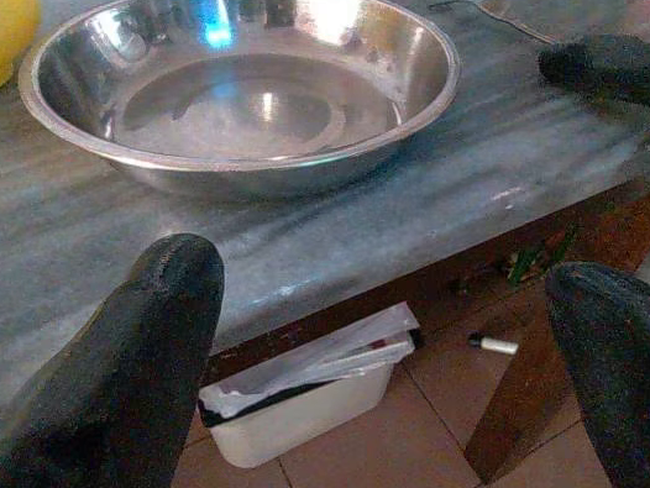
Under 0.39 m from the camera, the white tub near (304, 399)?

No

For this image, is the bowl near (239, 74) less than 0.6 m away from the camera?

Yes

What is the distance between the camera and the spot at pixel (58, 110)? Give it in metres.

0.178

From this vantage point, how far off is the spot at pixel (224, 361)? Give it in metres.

0.157

